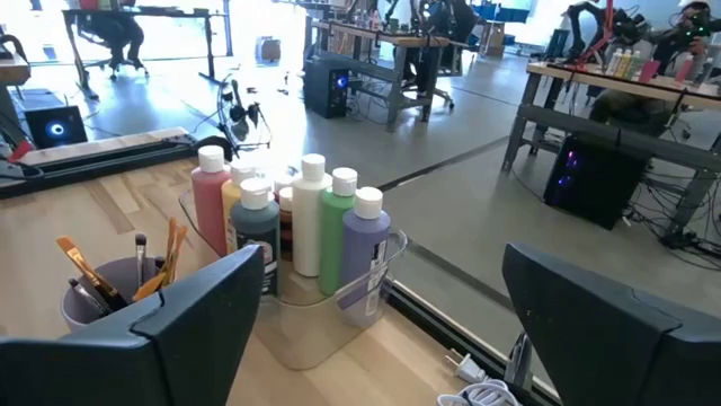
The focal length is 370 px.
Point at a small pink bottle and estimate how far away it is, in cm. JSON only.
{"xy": [211, 174], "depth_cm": 42.0}
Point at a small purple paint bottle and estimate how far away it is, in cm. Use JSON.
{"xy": [366, 220], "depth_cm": 36.5}
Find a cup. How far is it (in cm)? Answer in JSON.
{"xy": [118, 271], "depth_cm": 30.6}
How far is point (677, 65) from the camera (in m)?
2.287
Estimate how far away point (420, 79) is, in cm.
360.4
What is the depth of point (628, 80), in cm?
210.0
